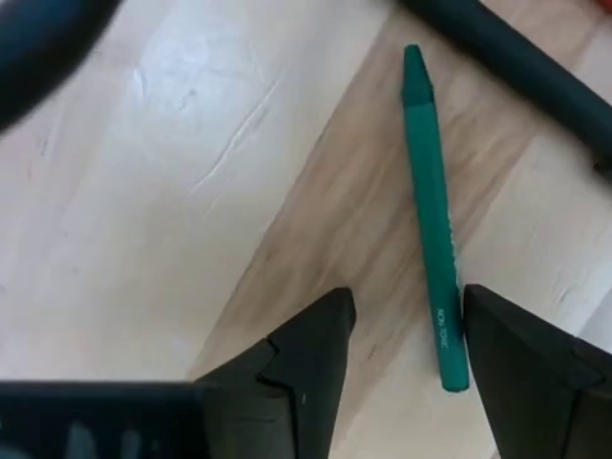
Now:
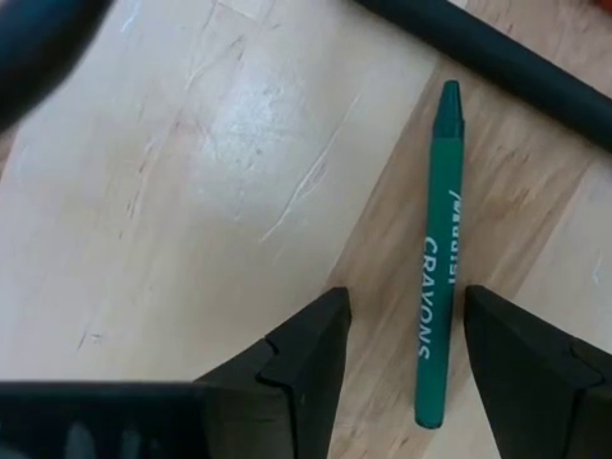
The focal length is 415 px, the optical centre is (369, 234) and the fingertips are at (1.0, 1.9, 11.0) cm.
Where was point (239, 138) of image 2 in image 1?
[171, 76]
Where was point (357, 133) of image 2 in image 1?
[303, 77]
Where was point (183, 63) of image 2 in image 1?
out of view
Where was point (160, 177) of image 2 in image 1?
[78, 113]
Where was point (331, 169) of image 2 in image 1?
[273, 116]
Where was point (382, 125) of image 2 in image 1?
[333, 69]
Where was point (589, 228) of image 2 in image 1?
[530, 197]
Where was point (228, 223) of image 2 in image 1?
[156, 171]
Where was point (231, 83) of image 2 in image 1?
[164, 14]
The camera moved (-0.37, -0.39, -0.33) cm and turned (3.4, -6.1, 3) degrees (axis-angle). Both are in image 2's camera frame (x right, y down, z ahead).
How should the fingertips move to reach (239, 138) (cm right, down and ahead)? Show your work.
In image 1: (171, 76)
Lens distortion: small
Corrected for the turn = (171, 76) rotated by (-3.4, 6.1, -3) degrees = (219, 118)
Disparity in x = 219 - 239 = -20 px
Pixels from centre = 219 - 369 = -150 px
Depth = (focal length * move right - pixels from centre * move ahead) / disparity = (415 * (-0.37) - (-150) * (-0.33)) / (-20) = (-153.55 - 49.5) / (-20) = -203.05 / (-20) = 10.2 cm
Right of the camera = (x - centre x) * depth / focal length = (239 - 369) * 10.2 / 415 = -3.2 cm
Down from the camera = (y - centre y) * depth / focal length = (138 - 234) * 10.2 / 415 = -2.4 cm
From the fingertips = (right, down, depth) - fingertips = (-3.2, -2.4, 10.2) - (1.0, 1.9, 11.0) = (-4.2, -4.3, -0.8) cm
Is that point where the fingertips would close? no
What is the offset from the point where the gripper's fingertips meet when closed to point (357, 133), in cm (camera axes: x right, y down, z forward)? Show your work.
In image 1: (303, 77)
Lens distortion: small
Corrected for the turn = (303, 77) rotated by (-3.4, 6.1, -3) degrees = (341, 109)
Disparity in y = 109 - 133 = -24 px
Pixels from centre = 109 - 234 = -125 px
Depth = (focal length * move down - pixels from centre * move ahead) / disparity = (415 * (-0.39) - (-125) * (-0.33)) / (-24) = (-161.85 - 41.25) / (-24) = -203.1 / (-24) = 8.5 cm
Right of the camera = (x - centre x) * depth / focal length = (357 - 369) * 8.5 / 415 = -0.2 cm
Down from the camera = (y - centre y) * depth / focal length = (133 - 234) * 8.5 / 415 = -2.1 cm
From the fingertips = (right, down, depth) - fingertips = (-0.2, -2.1, 8.5) - (1.0, 1.9, 11.0) = (-1.2, -4.0, -2.5) cm
Is that point where the fingertips would close? no
